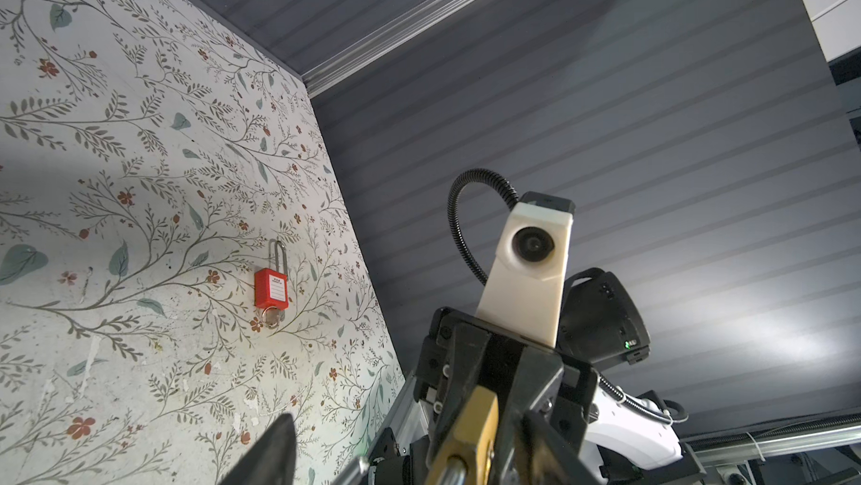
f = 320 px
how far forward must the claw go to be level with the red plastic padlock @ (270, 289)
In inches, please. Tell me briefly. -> The red plastic padlock @ (270, 289): 11.2in.
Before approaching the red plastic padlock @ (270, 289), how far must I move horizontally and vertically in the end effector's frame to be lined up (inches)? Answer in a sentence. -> Aligning the claw with the red plastic padlock @ (270, 289) in gripper coordinates takes 6.7in to the left and 5.6in down.
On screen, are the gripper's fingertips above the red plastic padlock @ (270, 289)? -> No.
